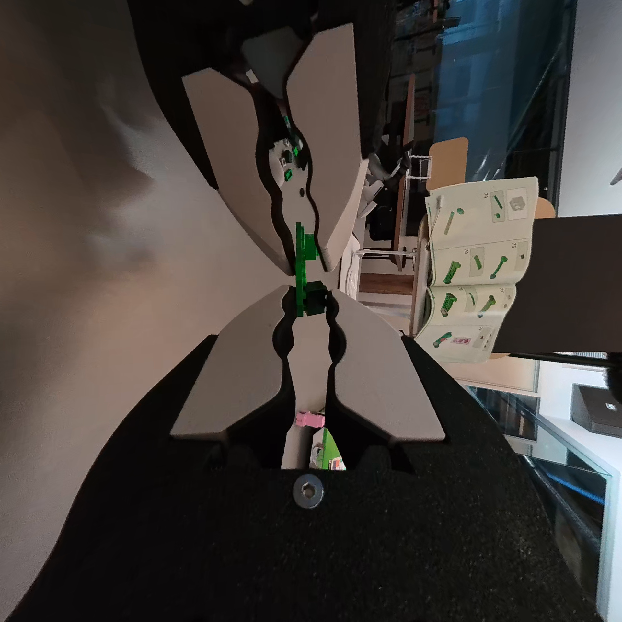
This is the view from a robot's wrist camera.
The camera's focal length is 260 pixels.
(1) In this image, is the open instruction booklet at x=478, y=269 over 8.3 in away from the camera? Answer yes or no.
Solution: yes
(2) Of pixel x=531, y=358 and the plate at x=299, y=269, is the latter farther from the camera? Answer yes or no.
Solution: no
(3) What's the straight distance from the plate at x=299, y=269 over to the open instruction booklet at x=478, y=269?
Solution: 48.0 cm
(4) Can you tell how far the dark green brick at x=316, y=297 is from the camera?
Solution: 13.1 cm
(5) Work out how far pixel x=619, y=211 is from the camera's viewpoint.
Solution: 303.2 cm
